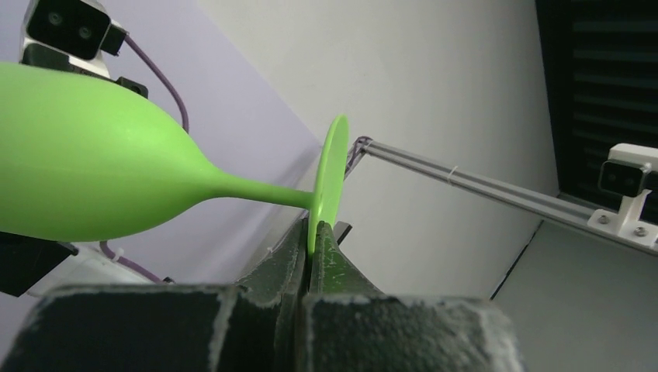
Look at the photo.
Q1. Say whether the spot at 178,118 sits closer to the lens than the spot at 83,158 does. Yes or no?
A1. No

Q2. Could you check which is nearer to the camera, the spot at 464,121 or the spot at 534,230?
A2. That would be the spot at 464,121.

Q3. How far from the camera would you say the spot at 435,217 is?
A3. The depth is 161 centimeters.

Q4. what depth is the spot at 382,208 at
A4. The camera is 135 centimeters from the spot at 382,208.

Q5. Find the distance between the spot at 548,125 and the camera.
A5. Depth: 206 centimeters.

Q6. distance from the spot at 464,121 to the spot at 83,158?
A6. Close to 153 centimeters.

